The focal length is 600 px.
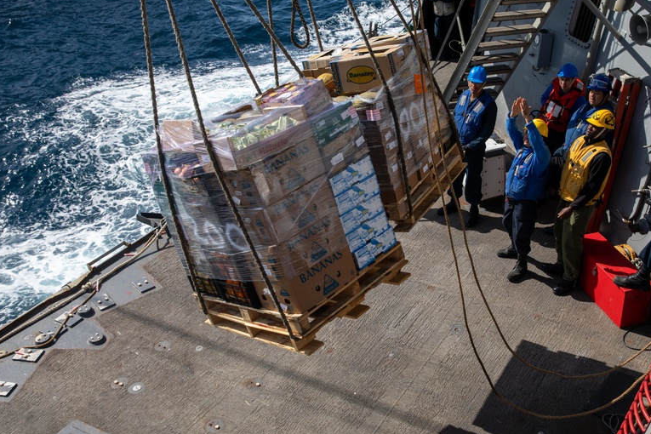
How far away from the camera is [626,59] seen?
7.23 meters

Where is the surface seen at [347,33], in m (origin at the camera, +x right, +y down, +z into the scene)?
(0.81, -6.65, 21.42)

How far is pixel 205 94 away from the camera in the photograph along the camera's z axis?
18416mm

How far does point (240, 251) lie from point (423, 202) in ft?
6.33

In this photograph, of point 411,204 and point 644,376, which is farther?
point 411,204

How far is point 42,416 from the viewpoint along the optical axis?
6463 mm

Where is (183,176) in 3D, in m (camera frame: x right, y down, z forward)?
(-1.02, -0.29, 4.38)

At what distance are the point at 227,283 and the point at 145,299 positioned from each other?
350 cm

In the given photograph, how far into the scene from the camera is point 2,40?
75.2ft

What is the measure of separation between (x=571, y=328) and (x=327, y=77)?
3.95m

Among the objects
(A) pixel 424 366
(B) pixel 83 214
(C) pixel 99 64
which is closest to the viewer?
(A) pixel 424 366

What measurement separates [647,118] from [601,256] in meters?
1.77

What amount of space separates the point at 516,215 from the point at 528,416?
239 cm

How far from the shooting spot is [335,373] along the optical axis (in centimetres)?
648

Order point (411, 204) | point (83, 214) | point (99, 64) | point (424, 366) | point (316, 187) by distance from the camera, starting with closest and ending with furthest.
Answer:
point (316, 187) → point (411, 204) → point (424, 366) → point (83, 214) → point (99, 64)

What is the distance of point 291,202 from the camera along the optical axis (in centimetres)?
434

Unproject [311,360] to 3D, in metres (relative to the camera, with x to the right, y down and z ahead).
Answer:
(-0.15, 1.59, 6.69)

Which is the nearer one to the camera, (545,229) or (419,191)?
(419,191)

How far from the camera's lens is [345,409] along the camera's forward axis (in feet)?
19.8

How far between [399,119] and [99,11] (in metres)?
23.3

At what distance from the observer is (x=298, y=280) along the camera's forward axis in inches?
177

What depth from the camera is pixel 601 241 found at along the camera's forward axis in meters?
7.05

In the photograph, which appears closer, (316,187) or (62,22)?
(316,187)
